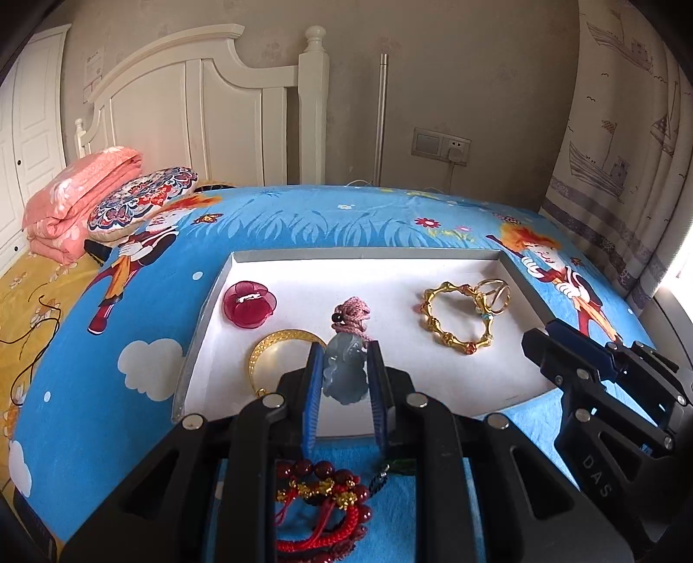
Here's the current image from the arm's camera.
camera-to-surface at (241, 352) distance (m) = 0.185
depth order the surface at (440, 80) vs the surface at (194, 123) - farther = surface at (194, 123)
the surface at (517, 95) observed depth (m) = 0.515
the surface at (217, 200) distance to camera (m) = 0.396
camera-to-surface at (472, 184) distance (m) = 0.730
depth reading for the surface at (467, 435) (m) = 0.067
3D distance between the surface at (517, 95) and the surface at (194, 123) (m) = 1.062
